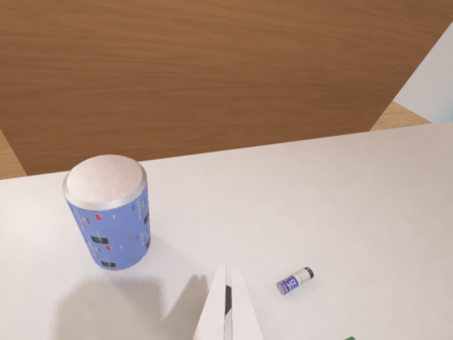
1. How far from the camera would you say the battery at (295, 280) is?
about 0.27 meters
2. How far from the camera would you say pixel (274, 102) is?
about 0.77 meters
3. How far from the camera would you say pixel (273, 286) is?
about 0.27 meters
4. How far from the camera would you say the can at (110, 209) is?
about 0.17 meters
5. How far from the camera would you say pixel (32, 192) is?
about 0.30 meters
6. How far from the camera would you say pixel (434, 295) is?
about 0.31 meters
